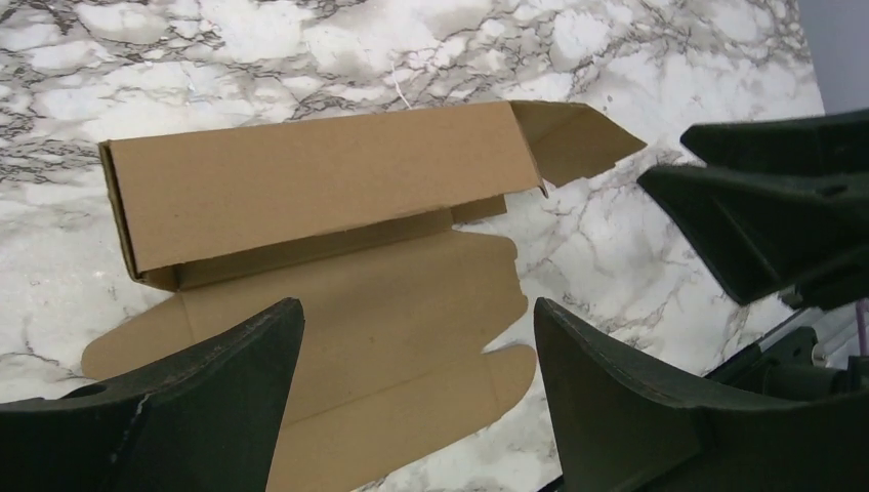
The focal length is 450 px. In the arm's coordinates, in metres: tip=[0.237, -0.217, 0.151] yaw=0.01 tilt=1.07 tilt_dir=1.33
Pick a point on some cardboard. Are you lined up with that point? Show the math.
Cardboard: pixel (305, 210)
Going straight down, the gripper lands at: (331, 310)
Offset right in the picture ≈ -0.032 m
Offset up in the picture ≈ 0.038 m
Picture right, in the arm's axes = (cos(yaw), sin(yaw)) = (cos(0.01), sin(0.01)) = (1.000, 0.010)
Picture up, in the arm's axes = (-sin(yaw), cos(yaw)) = (-0.010, 1.000)
Move = offset right × picture right + offset up × picture up = -0.032 × (1.000, 0.010) + 0.038 × (-0.010, 1.000) = (-0.032, 0.038) m
Target = tip + move = (0.237, -0.217) + (-0.032, 0.038) = (0.205, -0.179) m
Distance to move = √((-0.032)² + 0.038²) = 0.050 m
Lined up (within 0.02 m)? 0.050 ≥ 0.02, so no
